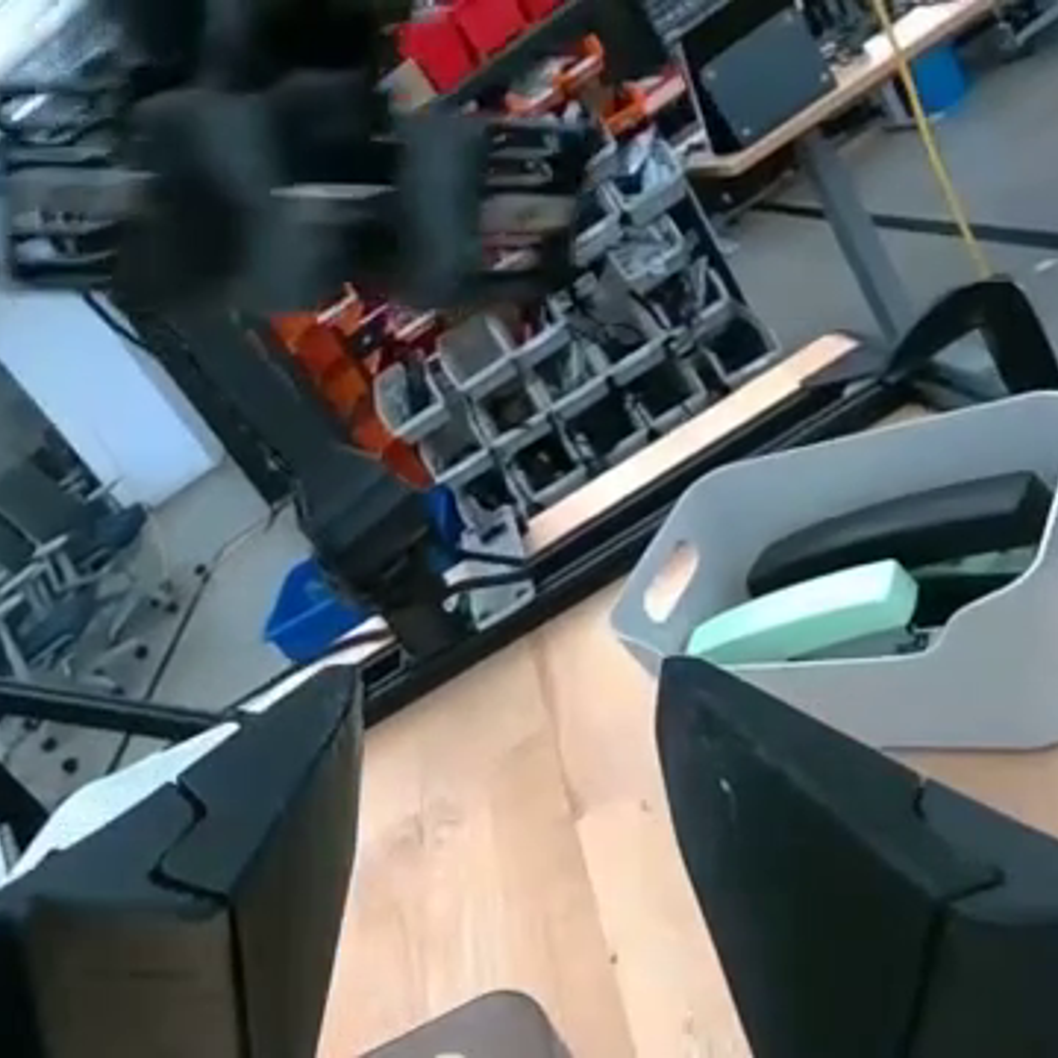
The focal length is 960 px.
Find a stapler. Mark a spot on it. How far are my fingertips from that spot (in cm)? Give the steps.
Where the fingertips would meet: at (507, 698), depth ≈ 10.9 cm
Stapler: at (809, 612), depth ≈ 43.0 cm
Ahead = object depth − fingertip depth = 43.0 − 10.9 = 32.1 cm
Right of the fingertips ≈ 16.8 cm
Down from the fingertips ≈ 1.6 cm
Distance = √(ahead² + right² + down²) = √(32.1² + 16.8² + 1.6²) = 36.3 cm
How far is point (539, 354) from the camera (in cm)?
226.7
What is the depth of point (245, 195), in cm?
26.0
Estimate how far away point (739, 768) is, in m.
0.085
